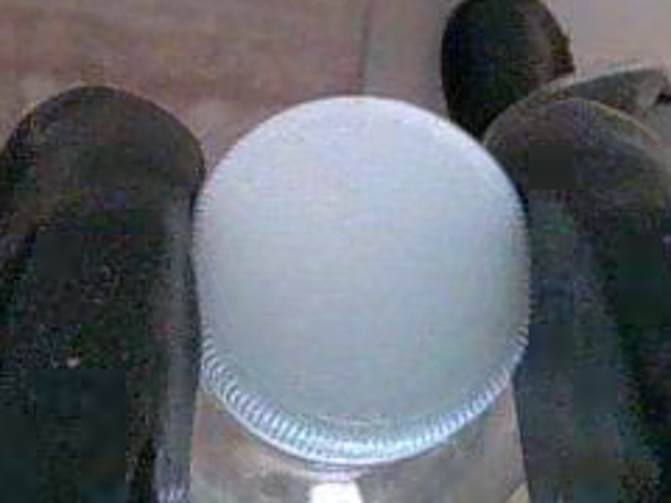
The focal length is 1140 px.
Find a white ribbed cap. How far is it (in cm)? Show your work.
Position in the image: (359, 283)
Opposite edges: (360, 99), (360, 462)
Apparent size = 462 - 99 = 363 px
Actual size ≈ 2.8 cm
Depth = focal length · actual size / apparent size = 1140 · 2.8 / 363 = 8.8 cm
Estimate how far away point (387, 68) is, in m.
0.65
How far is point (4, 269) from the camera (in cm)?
7.4
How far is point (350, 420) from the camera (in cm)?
8.6
